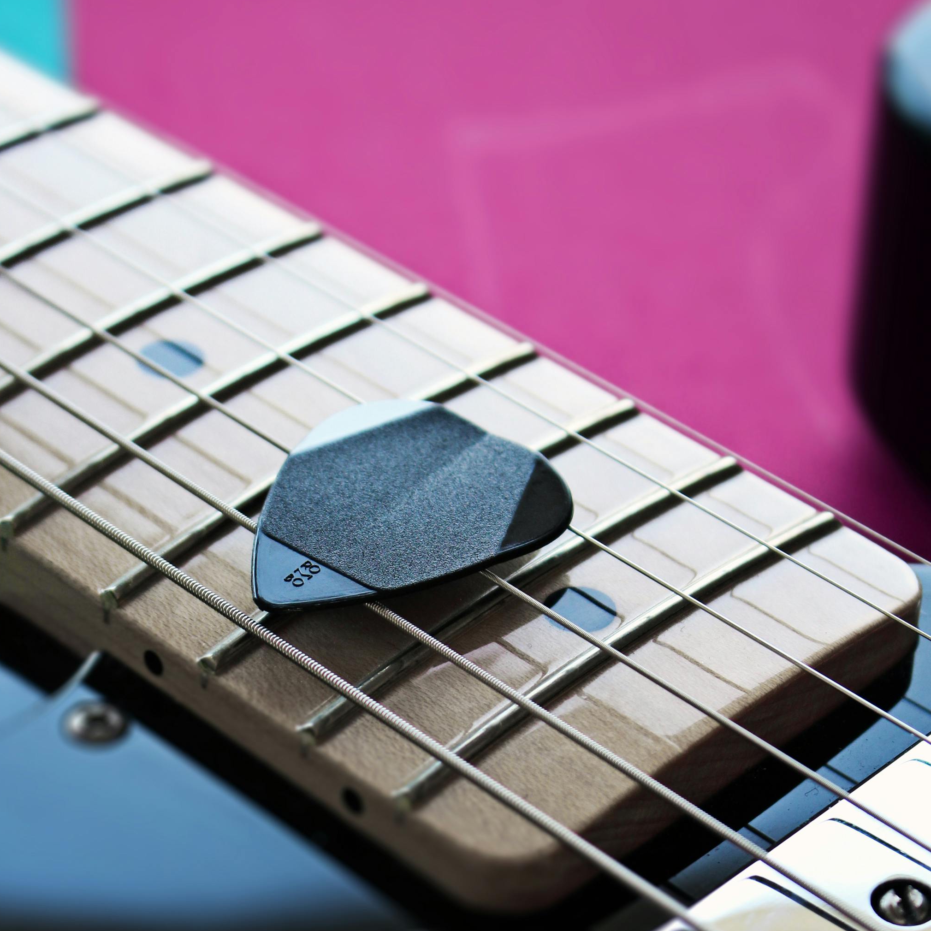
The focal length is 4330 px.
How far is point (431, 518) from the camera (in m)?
0.369
